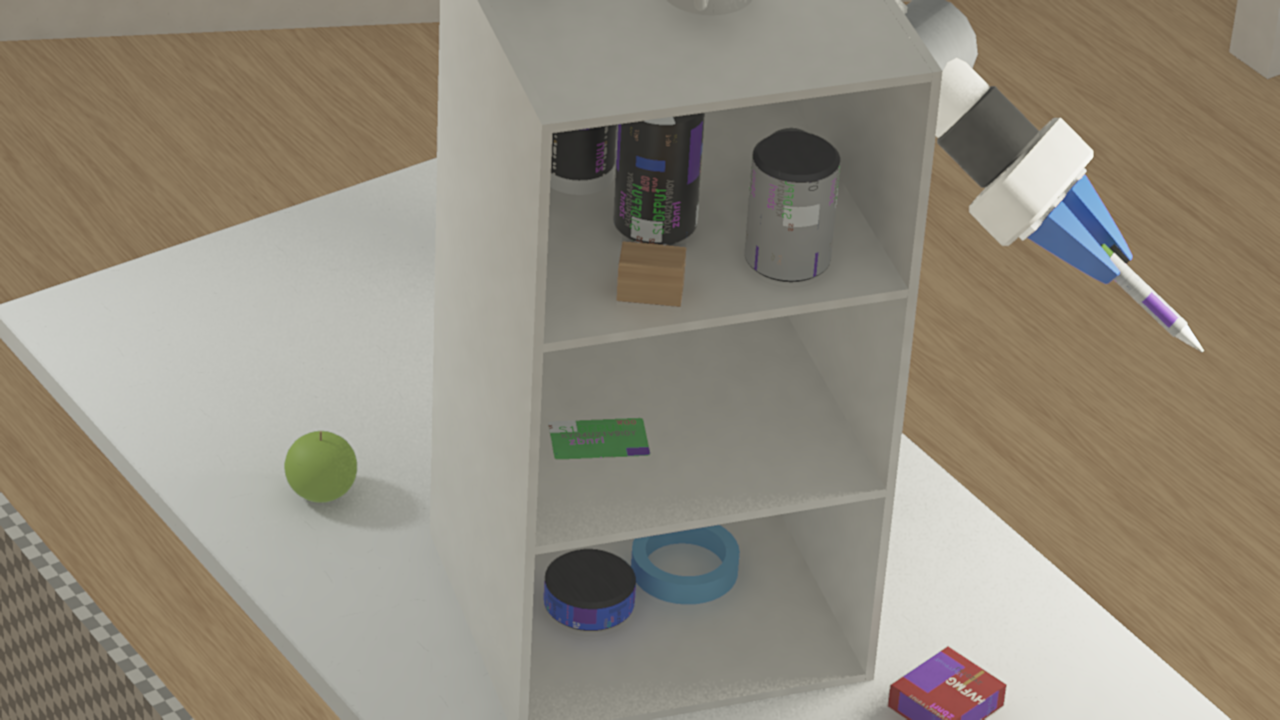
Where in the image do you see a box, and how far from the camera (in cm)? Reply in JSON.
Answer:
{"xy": [947, 690], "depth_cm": 349.8}

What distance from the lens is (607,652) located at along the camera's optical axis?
3.546 m

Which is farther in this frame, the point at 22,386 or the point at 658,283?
the point at 22,386

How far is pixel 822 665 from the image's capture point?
354.6cm

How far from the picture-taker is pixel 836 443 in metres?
3.456

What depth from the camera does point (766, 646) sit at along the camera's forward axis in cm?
356.3

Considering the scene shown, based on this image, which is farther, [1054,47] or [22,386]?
[1054,47]

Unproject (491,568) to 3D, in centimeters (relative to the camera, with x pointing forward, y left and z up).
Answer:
(345.4, 13.3, -18.6)

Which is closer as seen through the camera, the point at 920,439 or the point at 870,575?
the point at 870,575

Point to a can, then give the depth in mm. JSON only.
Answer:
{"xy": [589, 589], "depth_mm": 3562}

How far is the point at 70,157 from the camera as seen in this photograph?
19.001 ft

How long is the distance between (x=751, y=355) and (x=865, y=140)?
0.308 metres

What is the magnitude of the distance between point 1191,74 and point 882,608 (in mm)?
2670

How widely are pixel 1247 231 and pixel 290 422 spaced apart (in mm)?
2354

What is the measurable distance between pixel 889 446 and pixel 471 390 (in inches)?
14.71

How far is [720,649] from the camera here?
355.7 centimetres

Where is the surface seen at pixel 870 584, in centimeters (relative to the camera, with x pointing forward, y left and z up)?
(348.8, -20.8, -20.3)

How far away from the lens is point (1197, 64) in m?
6.150

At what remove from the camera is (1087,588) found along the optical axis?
5.107m
